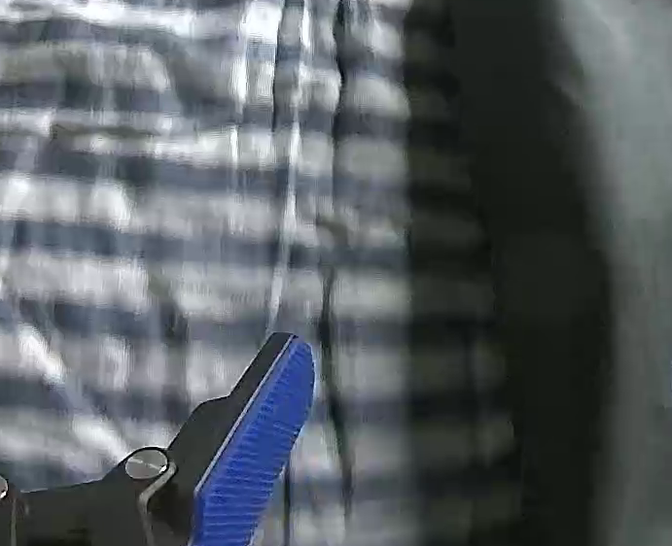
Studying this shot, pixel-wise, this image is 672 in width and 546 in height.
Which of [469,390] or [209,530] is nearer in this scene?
[209,530]

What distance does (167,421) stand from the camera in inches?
6.19

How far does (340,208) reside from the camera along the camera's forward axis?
183 millimetres

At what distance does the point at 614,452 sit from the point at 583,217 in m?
0.066

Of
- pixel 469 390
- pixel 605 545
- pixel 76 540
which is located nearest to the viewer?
pixel 76 540

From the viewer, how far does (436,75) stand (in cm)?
20.0

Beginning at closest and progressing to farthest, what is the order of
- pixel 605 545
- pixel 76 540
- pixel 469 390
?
1. pixel 76 540
2. pixel 605 545
3. pixel 469 390

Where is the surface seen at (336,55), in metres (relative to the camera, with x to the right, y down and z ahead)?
(-0.002, -0.074, 0.196)

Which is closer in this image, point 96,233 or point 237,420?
point 237,420

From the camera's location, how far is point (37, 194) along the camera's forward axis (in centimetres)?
16.4

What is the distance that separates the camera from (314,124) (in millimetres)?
188

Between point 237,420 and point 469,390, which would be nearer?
point 237,420

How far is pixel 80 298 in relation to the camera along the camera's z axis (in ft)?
0.525

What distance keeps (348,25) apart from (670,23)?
0.121m

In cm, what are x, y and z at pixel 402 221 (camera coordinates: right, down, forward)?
(2.1, -1.6, 18.6)

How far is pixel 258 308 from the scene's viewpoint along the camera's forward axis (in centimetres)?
17.0

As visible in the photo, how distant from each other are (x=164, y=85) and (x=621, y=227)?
146 mm

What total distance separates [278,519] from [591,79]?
0.159 meters

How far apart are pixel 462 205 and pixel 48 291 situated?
13.2cm

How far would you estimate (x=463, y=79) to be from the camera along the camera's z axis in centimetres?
19.5

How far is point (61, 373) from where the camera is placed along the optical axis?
154 mm

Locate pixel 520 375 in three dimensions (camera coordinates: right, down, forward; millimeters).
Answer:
(52, 31, 165)

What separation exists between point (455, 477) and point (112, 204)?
127 millimetres
